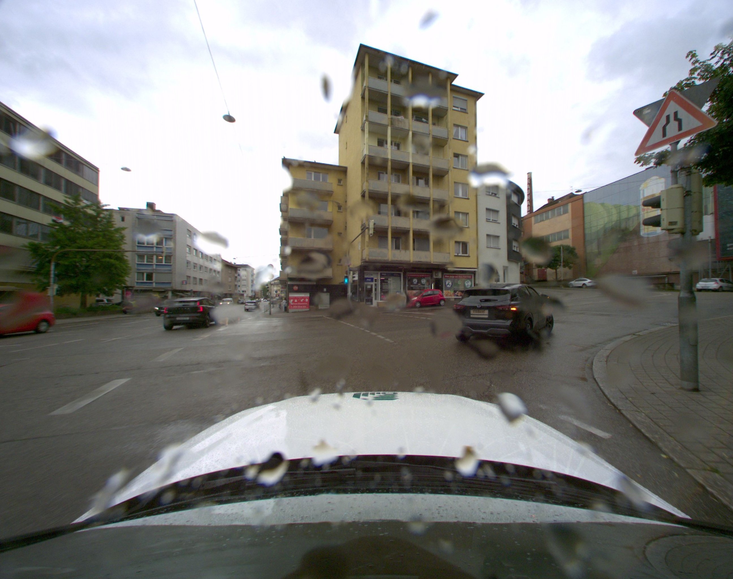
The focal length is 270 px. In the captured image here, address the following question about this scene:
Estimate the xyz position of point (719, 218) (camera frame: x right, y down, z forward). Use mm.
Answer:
(35992, -7022, 28359)

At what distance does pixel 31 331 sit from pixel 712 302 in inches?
1321

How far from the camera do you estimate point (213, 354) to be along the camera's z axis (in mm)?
6918

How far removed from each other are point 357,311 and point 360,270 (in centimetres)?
465

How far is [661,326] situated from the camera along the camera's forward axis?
8558 mm

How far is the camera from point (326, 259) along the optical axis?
33.7 meters

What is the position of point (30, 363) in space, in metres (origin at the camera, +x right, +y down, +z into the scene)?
(-7.90, 1.74, 6.35)

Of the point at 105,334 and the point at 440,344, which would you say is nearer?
the point at 440,344

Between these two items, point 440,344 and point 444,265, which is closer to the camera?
point 440,344

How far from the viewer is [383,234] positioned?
24803 mm

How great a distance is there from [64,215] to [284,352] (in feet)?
122

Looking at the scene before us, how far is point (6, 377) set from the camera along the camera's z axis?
522cm

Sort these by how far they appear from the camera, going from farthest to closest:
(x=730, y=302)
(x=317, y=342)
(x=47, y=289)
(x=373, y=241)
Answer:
(x=47, y=289)
(x=373, y=241)
(x=730, y=302)
(x=317, y=342)

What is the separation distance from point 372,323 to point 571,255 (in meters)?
51.3

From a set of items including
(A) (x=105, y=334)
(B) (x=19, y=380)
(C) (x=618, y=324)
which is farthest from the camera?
(A) (x=105, y=334)

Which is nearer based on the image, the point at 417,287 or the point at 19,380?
the point at 19,380

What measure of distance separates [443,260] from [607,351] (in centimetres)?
1998

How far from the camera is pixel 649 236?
4169cm

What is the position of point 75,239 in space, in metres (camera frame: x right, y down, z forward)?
(-30.25, -4.92, 28.02)

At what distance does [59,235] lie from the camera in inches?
1074

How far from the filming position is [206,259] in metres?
62.6

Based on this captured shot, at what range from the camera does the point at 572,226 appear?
54.1 metres

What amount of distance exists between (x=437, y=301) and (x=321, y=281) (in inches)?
496
